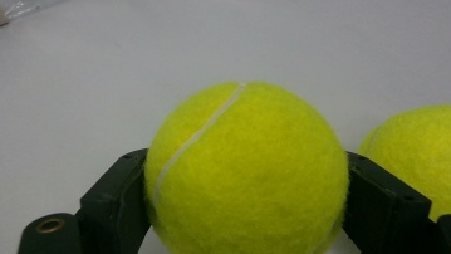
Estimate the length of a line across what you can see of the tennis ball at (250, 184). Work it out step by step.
Physical size ≈ 5.7 cm
Endpoints: (146, 184), (347, 184)
Size in the image = 347 − 146 = 201 px
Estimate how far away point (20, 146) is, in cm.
16.2
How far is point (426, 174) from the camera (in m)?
0.10
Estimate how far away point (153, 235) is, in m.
0.14
